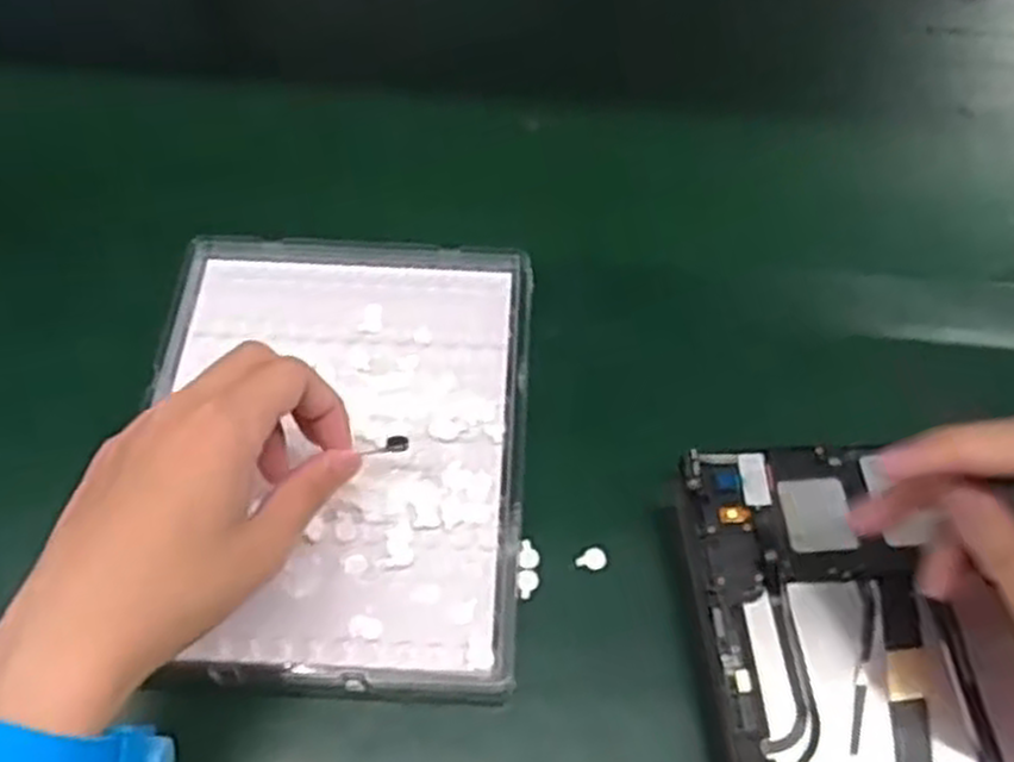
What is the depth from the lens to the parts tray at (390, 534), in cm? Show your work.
Edge pixels: (340, 243), (340, 697)
Real size across the view ≈ 20.0 cm
Apparent size = 697 − 243 = 454 px
Focal length ≈ 940 px
Distance from the camera = focal length × real size ÷ apparent size = 940 × 20.0 ÷ 454 = 41.4 cm
